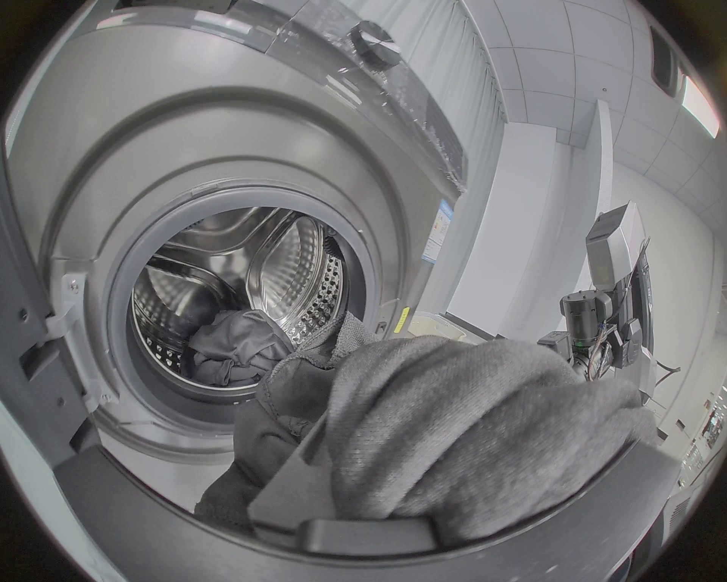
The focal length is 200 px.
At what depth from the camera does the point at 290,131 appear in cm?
12.7

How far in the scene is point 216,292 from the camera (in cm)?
37.2

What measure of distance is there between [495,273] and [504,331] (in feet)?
2.438

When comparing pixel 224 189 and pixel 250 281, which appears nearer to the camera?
pixel 224 189

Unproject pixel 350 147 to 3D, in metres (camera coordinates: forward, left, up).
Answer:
(0.164, 0.011, 0.138)

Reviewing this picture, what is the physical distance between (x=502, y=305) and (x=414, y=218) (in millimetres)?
2417

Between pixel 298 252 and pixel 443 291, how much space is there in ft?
6.328

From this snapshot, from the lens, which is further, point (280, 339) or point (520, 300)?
point (520, 300)

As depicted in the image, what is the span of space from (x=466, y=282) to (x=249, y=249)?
96.66 inches

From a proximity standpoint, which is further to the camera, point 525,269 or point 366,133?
point 525,269

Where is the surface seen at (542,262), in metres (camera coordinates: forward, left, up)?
(1.802, -2.145, 0.335)

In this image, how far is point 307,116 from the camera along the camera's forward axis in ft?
0.413

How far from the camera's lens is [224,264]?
363 millimetres

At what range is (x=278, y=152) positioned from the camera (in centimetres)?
13.1

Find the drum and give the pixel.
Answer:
(250, 287)

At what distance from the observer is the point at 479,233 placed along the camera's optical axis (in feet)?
7.096

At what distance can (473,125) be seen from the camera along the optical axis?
125.4 cm

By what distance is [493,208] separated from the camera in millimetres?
2029
